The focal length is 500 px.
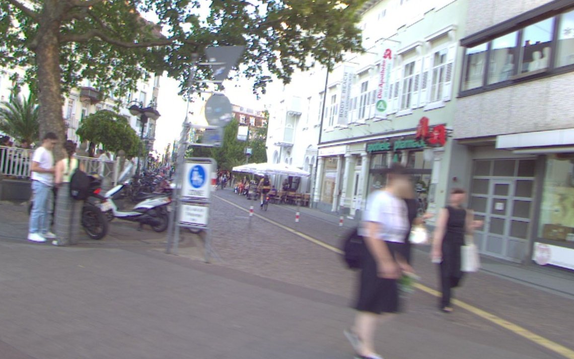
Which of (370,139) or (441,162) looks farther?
(370,139)

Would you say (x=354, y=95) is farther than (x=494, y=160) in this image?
Yes

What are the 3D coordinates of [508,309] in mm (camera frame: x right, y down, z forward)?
(3276, 1853, 7432)

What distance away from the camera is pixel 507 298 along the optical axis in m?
8.40

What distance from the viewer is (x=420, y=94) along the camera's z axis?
20.5 metres

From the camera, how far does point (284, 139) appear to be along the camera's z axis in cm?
3798

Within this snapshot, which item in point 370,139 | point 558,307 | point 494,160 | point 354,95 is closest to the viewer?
point 558,307

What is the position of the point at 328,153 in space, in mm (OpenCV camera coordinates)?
(2485, -1531, 30433)

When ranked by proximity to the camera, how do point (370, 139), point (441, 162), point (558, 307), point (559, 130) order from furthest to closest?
1. point (370, 139)
2. point (441, 162)
3. point (559, 130)
4. point (558, 307)

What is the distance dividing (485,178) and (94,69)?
50.0ft

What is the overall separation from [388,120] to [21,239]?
17.9m

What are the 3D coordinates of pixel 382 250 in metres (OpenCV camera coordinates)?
(0.82, 0.59, 4.31)

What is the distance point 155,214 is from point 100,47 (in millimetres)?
9386

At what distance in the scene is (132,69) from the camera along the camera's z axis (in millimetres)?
19890

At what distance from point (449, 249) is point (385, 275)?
305 cm

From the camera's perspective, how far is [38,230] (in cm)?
821

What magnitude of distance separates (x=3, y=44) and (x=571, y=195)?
18.7m

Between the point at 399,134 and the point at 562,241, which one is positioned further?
the point at 399,134

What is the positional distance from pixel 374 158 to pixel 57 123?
634 inches

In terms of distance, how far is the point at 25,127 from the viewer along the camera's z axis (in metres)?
21.8

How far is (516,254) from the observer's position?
1481cm

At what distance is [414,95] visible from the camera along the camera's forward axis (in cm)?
2106

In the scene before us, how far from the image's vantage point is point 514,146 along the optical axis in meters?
13.3
